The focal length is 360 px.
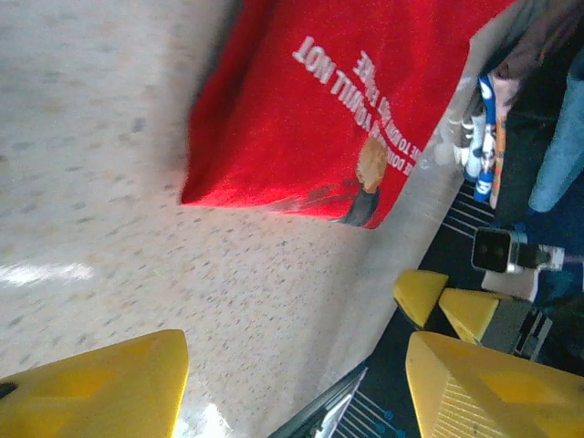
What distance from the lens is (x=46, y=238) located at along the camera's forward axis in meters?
0.113

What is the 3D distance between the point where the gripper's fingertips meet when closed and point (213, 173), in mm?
69

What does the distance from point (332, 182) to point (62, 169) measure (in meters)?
0.116

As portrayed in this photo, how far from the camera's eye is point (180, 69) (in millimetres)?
123

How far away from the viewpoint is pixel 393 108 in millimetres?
209

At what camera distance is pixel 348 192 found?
0.669 feet

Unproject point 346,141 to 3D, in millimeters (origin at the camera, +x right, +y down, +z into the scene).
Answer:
(26, -36, 169)

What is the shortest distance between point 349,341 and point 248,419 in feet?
0.786

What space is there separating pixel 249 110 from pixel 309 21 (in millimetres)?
37

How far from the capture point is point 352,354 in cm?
60.0

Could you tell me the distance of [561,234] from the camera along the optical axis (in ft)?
2.116

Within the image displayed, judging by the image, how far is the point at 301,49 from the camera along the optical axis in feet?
0.408

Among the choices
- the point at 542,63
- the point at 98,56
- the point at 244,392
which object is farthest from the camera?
the point at 542,63

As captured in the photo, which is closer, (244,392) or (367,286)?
(244,392)

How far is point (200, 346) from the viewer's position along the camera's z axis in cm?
21.4

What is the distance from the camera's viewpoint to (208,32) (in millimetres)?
125

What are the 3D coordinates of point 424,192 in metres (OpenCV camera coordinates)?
(0.183, -0.035, 0.489)

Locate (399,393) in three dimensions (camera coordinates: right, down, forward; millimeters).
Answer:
(231, 378, 760)

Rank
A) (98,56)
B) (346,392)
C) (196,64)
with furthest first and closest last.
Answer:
(346,392) → (196,64) → (98,56)

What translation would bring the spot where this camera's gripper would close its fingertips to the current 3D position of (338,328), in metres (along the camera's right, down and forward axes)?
(0.059, 0.106, 0.359)

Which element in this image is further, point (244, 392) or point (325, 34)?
point (244, 392)

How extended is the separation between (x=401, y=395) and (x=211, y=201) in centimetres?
77.9

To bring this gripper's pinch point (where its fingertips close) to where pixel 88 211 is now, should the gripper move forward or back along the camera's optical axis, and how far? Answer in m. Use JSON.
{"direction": "forward", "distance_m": 0.027}

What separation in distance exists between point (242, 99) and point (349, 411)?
2.794 ft

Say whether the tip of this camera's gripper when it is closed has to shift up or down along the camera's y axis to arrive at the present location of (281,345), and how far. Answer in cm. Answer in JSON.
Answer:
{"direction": "down", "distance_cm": 8.1}

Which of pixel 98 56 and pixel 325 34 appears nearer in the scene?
pixel 98 56

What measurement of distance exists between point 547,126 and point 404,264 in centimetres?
29.4
